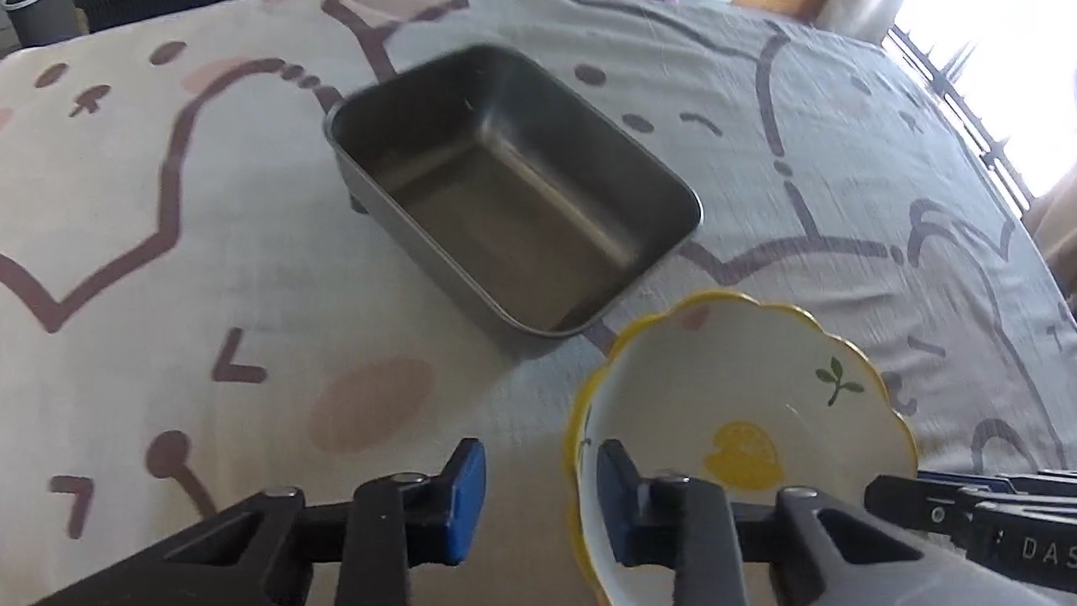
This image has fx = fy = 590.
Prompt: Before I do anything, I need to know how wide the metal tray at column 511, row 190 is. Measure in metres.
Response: 0.14 metres

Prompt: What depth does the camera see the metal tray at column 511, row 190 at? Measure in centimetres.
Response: 27 centimetres

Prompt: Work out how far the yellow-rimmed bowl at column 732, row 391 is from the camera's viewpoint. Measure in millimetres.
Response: 217 millimetres

